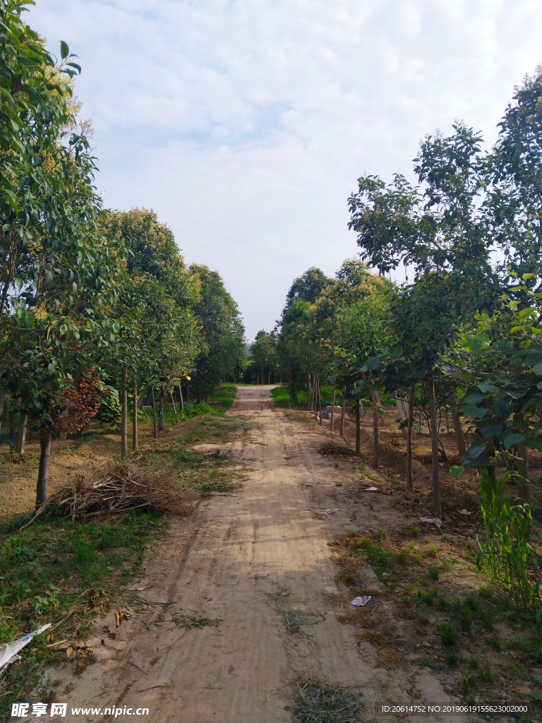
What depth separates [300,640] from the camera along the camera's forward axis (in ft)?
15.3

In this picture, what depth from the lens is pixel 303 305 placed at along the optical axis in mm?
35156

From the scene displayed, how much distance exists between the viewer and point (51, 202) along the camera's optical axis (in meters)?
5.14

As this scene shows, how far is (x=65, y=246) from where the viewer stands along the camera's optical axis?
5.43m

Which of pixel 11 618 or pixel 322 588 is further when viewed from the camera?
pixel 322 588

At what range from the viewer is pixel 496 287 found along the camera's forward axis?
746 cm

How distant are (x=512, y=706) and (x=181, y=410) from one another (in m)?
22.1

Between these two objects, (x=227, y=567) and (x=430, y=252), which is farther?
(x=430, y=252)

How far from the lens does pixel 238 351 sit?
33594mm

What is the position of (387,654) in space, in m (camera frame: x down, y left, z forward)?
(2.68, -1.06, 4.42)

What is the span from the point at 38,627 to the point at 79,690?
100cm

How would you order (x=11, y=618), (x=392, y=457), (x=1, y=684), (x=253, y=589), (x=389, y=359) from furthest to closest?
(x=392, y=457) > (x=389, y=359) > (x=253, y=589) > (x=11, y=618) > (x=1, y=684)

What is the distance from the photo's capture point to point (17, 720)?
3574 millimetres

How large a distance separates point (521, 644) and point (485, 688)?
729 millimetres

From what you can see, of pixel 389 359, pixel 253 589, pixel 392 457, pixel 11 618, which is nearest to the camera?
pixel 11 618

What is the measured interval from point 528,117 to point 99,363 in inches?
329

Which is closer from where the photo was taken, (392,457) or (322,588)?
(322,588)

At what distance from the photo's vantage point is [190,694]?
3.86 m

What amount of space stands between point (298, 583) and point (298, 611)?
0.68 m

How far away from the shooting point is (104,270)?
6.47 metres

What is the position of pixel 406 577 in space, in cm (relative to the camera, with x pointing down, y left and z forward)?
(266, -167, 595)

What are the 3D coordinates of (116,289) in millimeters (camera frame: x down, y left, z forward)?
(-1051, 2251, 7020)

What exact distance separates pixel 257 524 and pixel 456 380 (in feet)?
13.3
